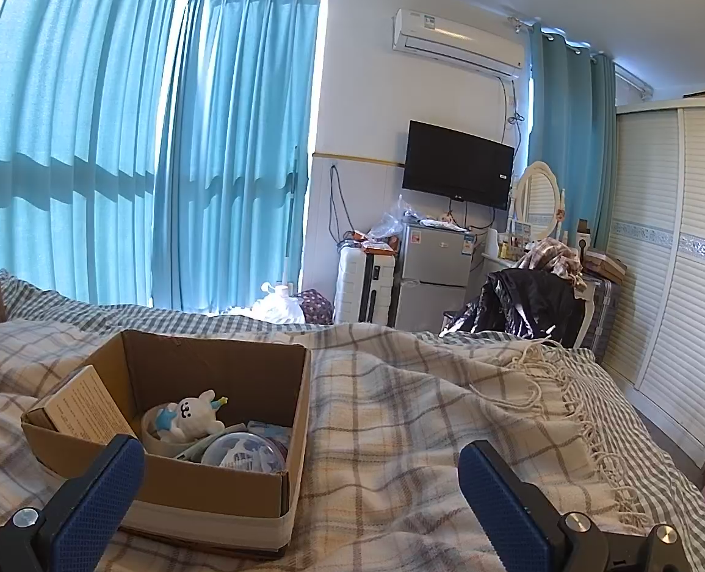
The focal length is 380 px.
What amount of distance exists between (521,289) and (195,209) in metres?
1.939

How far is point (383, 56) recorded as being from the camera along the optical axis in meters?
2.083

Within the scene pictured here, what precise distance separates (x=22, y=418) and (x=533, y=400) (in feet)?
1.634

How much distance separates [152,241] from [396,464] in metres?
2.250

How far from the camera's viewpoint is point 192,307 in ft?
7.795

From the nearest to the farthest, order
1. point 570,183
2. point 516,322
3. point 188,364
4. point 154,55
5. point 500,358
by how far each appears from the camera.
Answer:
1. point 188,364
2. point 500,358
3. point 516,322
4. point 154,55
5. point 570,183

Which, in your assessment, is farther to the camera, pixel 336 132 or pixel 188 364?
pixel 336 132

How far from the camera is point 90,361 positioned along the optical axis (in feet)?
0.976

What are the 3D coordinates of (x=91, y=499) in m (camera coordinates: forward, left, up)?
(0.058, 0.057, -0.046)

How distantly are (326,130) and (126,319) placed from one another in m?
1.876

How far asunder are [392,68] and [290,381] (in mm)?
2302

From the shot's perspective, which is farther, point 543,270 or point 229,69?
point 229,69

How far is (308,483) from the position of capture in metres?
0.320

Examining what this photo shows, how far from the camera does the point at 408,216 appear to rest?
211.7cm

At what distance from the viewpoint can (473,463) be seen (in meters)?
0.095

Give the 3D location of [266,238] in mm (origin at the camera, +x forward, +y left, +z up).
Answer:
(2377, 548, 315)

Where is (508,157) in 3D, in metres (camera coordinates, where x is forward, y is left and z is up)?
(2.239, -1.036, 0.859)

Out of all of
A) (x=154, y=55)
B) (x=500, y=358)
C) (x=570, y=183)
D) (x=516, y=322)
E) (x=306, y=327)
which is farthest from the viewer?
(x=570, y=183)

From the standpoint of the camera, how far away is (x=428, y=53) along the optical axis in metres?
2.075

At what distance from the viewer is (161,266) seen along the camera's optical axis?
2202mm

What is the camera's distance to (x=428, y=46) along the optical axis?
2019 mm

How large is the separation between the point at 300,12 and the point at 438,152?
133.5cm

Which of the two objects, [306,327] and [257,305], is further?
[257,305]
